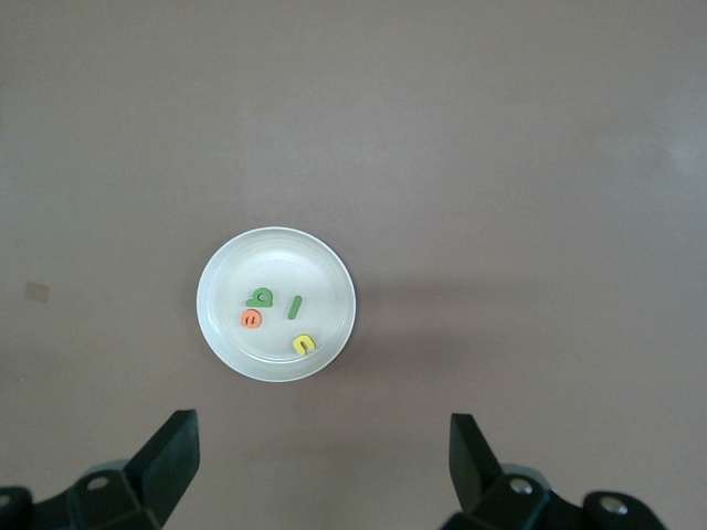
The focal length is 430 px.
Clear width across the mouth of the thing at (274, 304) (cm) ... 18.7
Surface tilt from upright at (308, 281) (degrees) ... 90
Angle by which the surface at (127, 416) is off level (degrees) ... 0
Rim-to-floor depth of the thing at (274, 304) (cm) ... 2.0
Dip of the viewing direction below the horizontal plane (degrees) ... 84
